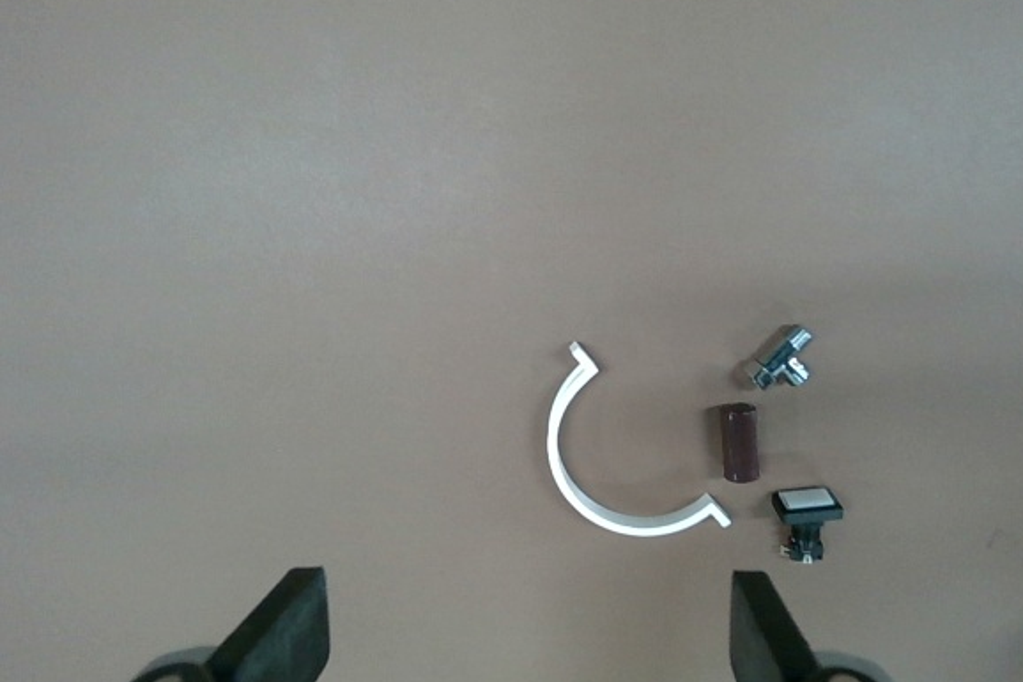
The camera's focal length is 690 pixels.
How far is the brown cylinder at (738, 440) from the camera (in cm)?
56.9
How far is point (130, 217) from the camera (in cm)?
54.5
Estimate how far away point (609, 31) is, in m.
0.524
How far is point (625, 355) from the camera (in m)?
0.569
